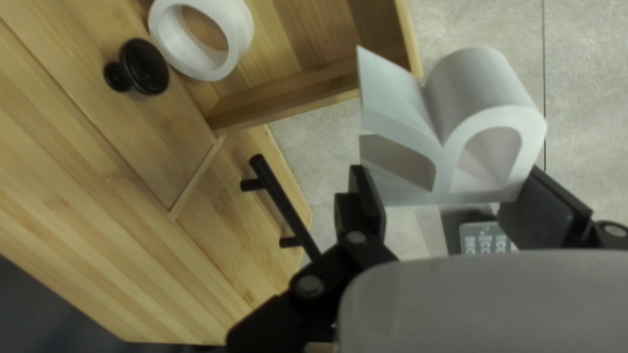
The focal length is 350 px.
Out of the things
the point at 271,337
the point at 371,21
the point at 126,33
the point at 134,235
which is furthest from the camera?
the point at 371,21

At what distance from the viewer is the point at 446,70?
14.1cm

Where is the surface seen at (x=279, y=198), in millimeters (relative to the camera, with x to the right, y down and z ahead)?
(-27, 13, 295)

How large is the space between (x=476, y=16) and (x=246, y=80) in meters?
0.19

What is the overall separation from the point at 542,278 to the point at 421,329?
32mm

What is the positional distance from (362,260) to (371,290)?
26 millimetres

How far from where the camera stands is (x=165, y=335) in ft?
1.14

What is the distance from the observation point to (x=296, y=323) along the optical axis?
9.7 cm

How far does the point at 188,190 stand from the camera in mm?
237

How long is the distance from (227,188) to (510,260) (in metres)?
0.23

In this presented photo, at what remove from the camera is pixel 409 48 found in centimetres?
20.9

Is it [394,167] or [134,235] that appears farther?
[134,235]

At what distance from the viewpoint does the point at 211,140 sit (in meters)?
0.27

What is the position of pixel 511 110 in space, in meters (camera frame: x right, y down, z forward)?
(0.067, -0.024, 0.118)

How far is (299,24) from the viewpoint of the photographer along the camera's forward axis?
10.68 inches

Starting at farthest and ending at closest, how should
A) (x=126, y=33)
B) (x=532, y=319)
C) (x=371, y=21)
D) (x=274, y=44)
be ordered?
(x=274, y=44)
(x=371, y=21)
(x=126, y=33)
(x=532, y=319)

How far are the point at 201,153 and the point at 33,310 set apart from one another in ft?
1.77

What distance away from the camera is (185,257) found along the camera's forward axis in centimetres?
24.0

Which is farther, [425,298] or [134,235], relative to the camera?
[134,235]

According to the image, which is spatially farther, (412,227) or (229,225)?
(412,227)

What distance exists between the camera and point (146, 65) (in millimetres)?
191

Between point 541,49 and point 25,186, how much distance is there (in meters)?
0.36

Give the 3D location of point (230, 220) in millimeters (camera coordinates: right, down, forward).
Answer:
(-63, 29, 274)
